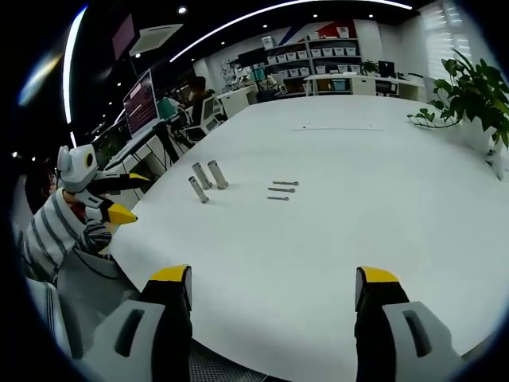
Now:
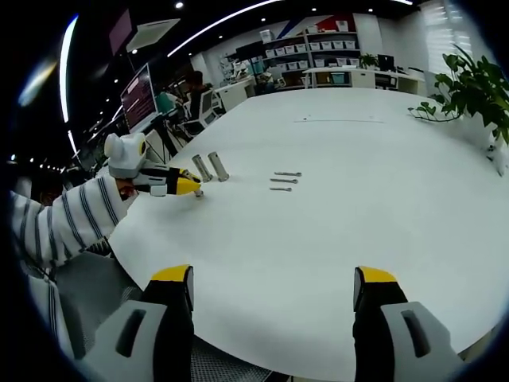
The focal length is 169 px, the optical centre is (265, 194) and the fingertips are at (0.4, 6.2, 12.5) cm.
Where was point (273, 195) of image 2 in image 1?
[271, 203]
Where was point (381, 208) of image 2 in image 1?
[379, 215]
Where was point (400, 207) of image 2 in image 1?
[398, 213]
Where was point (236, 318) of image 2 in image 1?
[235, 322]
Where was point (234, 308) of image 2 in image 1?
[232, 312]
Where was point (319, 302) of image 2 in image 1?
[319, 305]
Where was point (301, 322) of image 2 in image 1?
[301, 326]
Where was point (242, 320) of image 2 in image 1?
[241, 324]
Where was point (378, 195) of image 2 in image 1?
[377, 202]
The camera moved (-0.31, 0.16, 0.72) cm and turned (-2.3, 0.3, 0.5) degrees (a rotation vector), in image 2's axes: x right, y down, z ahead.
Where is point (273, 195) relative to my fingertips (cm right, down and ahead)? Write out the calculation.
Match in image 1: (271, 203)
Lens distortion: small
Without the rotation = (271, 203) rotated by (2.3, -0.3, -0.5) degrees = (270, 196)
Shift in x = 270 − 273 = -3 px, too small to triangulate
Estimated depth ≈ 28.2 cm
Right of the camera = (x − centre x) × depth / focal length = (273 − 265) × 28.2 / 169 = 1.3 cm
Down from the camera = (y − centre y) × depth / focal length = (195 − 194) × 28.2 / 169 = 0.2 cm
From the fingertips = (right, down, depth) − fingertips = (1.3, 0.2, 28.2) − (0.4, 6.2, 12.5) = (0.9, -6.0, 15.7) cm
Is that point where the fingertips would close? no
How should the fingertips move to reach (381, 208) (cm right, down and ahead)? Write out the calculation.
Match in image 1: (379, 215)
Lens distortion: too large to triangulate
Estimated depth ≈ 20.3 cm
Right of the camera ≈ 16.9 cm
Down from the camera ≈ 2.1 cm
From the fingertips = (right, down, depth) − fingertips = (16.9, 2.1, 20.3) − (0.4, 6.2, 12.5) = (16.5, -4.1, 7.8) cm
Is that point where the fingertips would close? no
